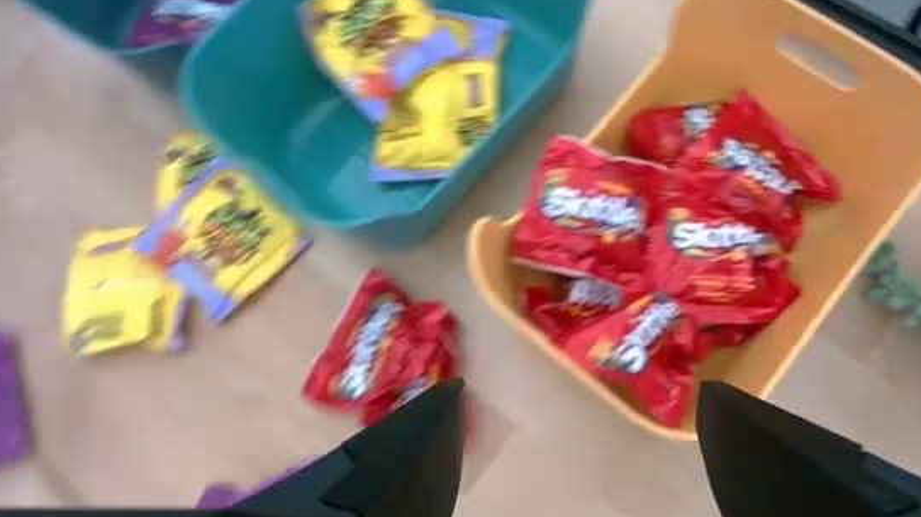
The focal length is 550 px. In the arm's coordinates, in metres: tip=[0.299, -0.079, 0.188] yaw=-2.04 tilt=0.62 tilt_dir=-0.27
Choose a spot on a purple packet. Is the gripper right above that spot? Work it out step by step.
Purple packet: pixel (9, 424)
Going straight down, the gripper lands at: (599, 422)
Error right in the picture ≈ -0.343 m
Error up in the picture ≈ -0.004 m
Picture right, in the arm's axes = (cos(yaw), sin(yaw)) = (cos(-2.04), sin(-2.04)) = (-0.452, -0.892)
Picture up, in the arm's axes = (-sin(yaw), cos(yaw)) = (0.892, -0.452)
Move = error right * picture right + error up * picture up = -0.343 * (-0.452, -0.892) + (-0.004) * (0.892, -0.452) = (0.151, 0.308) m
Target = tip + move = (0.299, -0.079) + (0.151, 0.308) = (0.450, 0.229) m
Distance to move = sqrt(0.151^2 + 0.308^2) = 0.343 m
Lined up (within 0.02 m)? 0.343 >= 0.02, so no
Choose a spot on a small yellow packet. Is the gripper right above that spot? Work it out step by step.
Small yellow packet: pixel (126, 304)
Going straight down, the gripper lands at: (599, 422)
Error right in the picture ≈ -0.279 m
Error up in the picture ≈ 0.067 m
Picture right, in the arm's axes = (cos(yaw), sin(yaw)) = (cos(-2.04), sin(-2.04)) = (-0.452, -0.892)
Picture up, in the arm's axes = (-sin(yaw), cos(yaw)) = (0.892, -0.452)
Move = error right * picture right + error up * picture up = -0.279 * (-0.452, -0.892) + 0.067 * (0.892, -0.452) = (0.186, 0.219) m
Target = tip + move = (0.299, -0.079) + (0.186, 0.219) = (0.485, 0.140) m
Distance to move = sqrt(0.186^2 + 0.219^2) = 0.287 m
Lined up (within 0.02 m)? 0.287 >= 0.02, so no
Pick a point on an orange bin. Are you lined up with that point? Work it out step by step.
Orange bin: pixel (857, 104)
Going straight down, the gripper lands at: (599, 422)
Error right in the picture ≈ 0.133 m
Error up in the picture ≈ 0.155 m
Picture right, in the arm's axes = (cos(yaw), sin(yaw)) = (cos(-2.04), sin(-2.04)) = (-0.452, -0.892)
Picture up, in the arm's axes = (-sin(yaw), cos(yaw)) = (0.892, -0.452)
Move = error right * picture right + error up * picture up = 0.133 * (-0.452, -0.892) + 0.155 * (0.892, -0.452) = (0.078, -0.189) m
Target = tip + move = (0.299, -0.079) + (0.078, -0.189) = (0.377, -0.268) m
Distance to move = sqrt(0.078^2 + (-0.189)^2) = 0.204 m
Lined up (within 0.02 m)? 0.204 >= 0.02, so no
